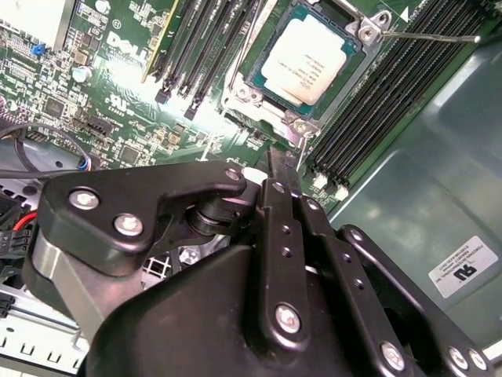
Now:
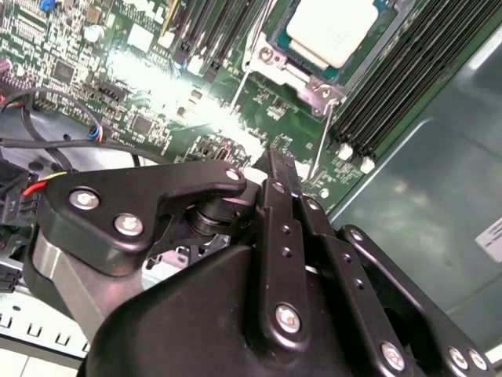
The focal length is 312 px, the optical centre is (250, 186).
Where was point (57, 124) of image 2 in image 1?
[49, 152]
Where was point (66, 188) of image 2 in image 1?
on the gripper
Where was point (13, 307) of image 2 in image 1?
[7, 329]
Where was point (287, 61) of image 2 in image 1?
[263, 98]
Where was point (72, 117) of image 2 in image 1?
[63, 147]
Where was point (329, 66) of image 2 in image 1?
[303, 103]
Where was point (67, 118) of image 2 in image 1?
[58, 149]
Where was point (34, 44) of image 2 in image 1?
[26, 83]
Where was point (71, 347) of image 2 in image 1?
[63, 364]
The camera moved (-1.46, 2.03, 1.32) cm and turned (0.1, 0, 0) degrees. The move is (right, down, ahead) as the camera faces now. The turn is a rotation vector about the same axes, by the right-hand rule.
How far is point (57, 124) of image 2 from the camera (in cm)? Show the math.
In image 1: (49, 152)
Lens distortion: small
Corrected for the turn = (49, 152) rotated by (-0.1, 0, 0) degrees = (49, 153)
Disparity in y = 153 - 124 = 29 px
Pixels from centre = 153 - 186 = -33 px
Depth = (focal length * move down - pixels from centre * move ahead) / disparity = (312 * 2.03 - (-33) * 1.32) / 29 = (633.36 - (-43.56)) / 29 = 676.92 / 29 = 23.3 cm
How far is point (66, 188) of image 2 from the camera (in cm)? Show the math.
In image 1: it moves with the camera, so can't triangulate
Depth ≈ 7.1 cm
